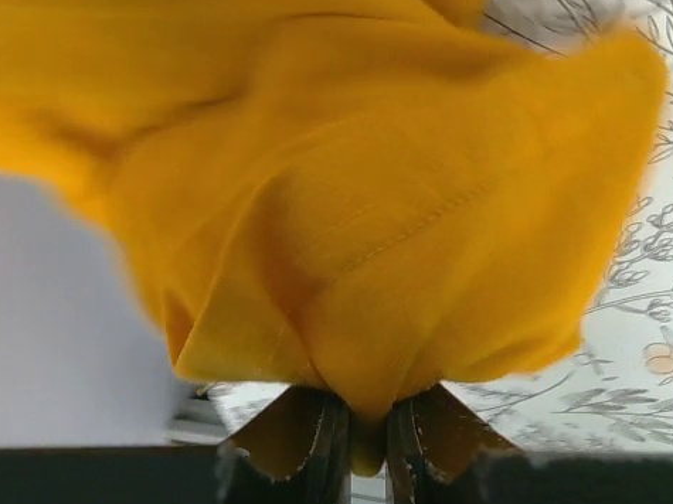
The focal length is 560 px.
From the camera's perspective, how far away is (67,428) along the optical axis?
0.314 m

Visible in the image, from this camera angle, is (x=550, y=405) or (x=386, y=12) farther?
(x=550, y=405)

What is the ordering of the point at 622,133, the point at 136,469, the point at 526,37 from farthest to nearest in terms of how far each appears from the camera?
the point at 526,37, the point at 622,133, the point at 136,469

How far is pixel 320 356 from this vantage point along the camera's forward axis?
0.329 ft

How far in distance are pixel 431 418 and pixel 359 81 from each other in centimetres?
6.9

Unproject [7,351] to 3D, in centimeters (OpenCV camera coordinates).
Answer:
(-16.1, 4.9, 28.1)

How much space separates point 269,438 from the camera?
0.259 feet

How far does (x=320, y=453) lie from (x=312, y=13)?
8.9 centimetres

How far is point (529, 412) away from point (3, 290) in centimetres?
25.6

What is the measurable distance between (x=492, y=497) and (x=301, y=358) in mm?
74

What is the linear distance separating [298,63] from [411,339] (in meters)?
0.063

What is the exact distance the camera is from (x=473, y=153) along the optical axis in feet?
0.339

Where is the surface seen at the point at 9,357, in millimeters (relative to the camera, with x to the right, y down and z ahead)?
(-161, 52, 282)

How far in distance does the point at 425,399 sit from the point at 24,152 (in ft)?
0.443

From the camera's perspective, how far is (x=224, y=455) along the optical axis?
1.41 inches

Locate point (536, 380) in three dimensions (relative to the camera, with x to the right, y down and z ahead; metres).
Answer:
(0.087, 0.056, 0.233)

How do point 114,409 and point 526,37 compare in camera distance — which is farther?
point 114,409

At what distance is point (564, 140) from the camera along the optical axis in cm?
11.0

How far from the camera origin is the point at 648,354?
205 millimetres

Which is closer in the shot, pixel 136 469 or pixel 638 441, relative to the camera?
pixel 136 469

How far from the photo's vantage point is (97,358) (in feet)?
1.073

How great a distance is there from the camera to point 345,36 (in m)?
0.117

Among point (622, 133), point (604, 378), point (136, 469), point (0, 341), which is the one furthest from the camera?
point (0, 341)
